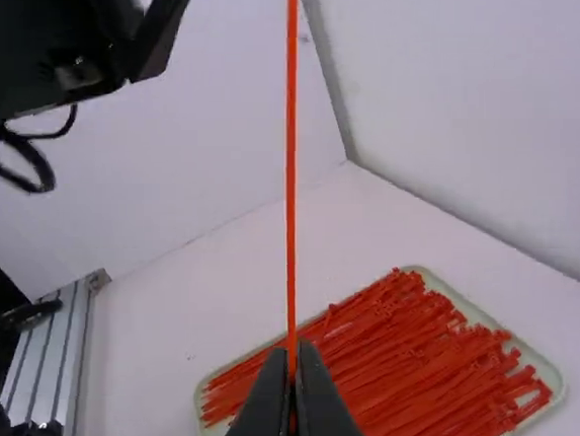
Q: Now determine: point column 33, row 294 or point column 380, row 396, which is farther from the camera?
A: point column 33, row 294
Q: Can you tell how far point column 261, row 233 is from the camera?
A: 0.844 m
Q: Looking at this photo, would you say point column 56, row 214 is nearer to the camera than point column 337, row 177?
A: yes
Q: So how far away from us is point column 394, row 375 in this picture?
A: 0.464 m
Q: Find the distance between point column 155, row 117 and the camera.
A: 0.790 m
